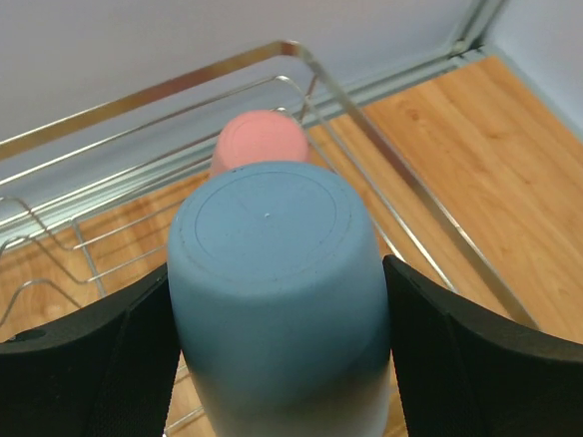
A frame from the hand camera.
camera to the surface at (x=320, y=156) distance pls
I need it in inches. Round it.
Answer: 15 inches
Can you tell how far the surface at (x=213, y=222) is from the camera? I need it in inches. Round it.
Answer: 4 inches
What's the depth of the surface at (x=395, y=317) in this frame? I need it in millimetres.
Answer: 131 millimetres
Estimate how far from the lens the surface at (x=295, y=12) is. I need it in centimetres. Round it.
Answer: 35 centimetres
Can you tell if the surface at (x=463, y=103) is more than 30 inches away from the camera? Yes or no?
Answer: No
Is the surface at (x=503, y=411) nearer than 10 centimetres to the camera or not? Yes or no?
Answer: Yes
